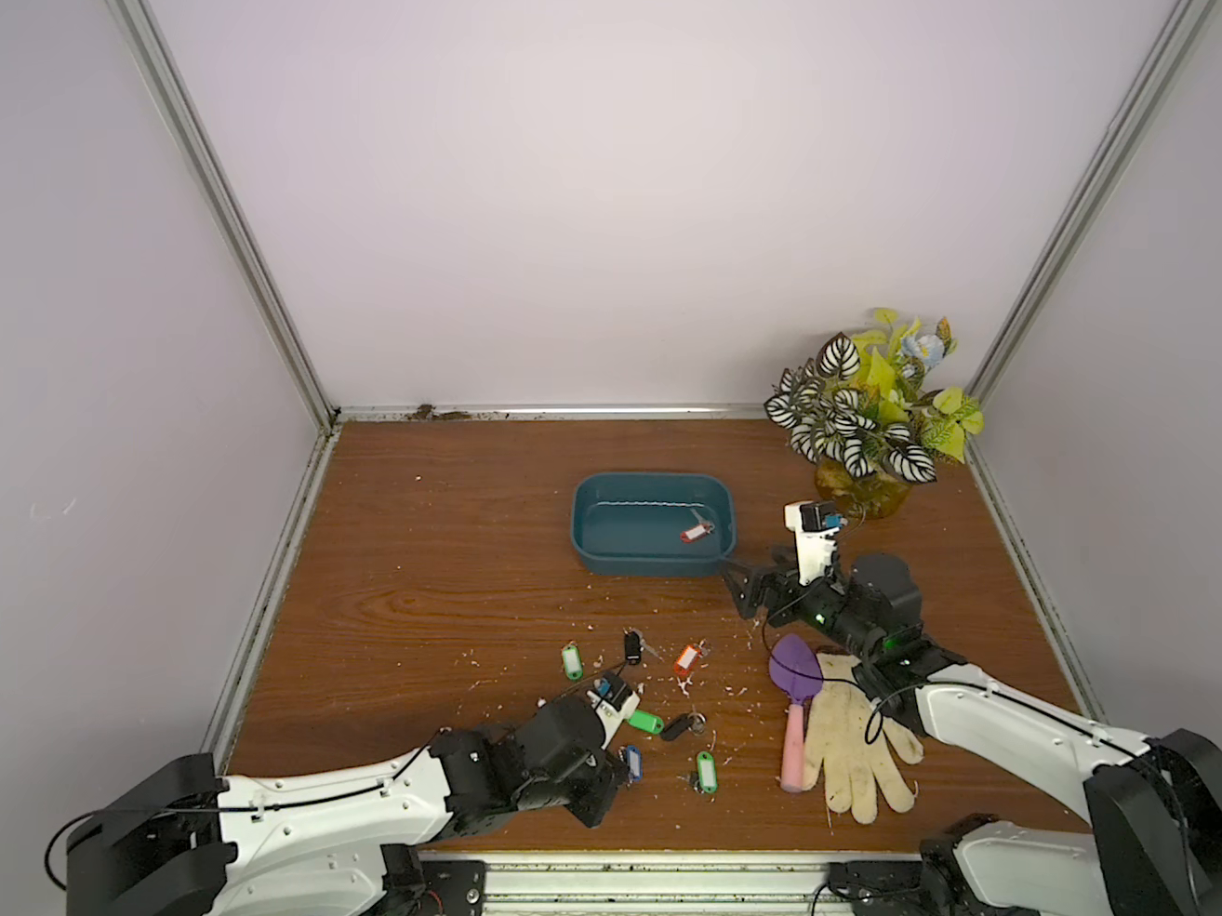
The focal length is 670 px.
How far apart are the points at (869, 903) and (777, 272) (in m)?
0.835
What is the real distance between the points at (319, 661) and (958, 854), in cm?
79.9
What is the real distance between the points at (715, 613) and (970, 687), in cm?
42.4
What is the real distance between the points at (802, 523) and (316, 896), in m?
0.590
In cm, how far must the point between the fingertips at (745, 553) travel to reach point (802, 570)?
10.3
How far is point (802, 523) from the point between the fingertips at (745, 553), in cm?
11.2
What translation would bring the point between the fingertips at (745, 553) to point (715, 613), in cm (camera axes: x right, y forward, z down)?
-1.6, 13.4, 10.3
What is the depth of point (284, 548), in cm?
112.4
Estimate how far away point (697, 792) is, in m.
0.820
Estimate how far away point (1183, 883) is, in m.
0.412
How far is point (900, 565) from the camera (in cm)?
67.4
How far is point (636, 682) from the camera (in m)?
0.917
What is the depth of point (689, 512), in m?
1.096
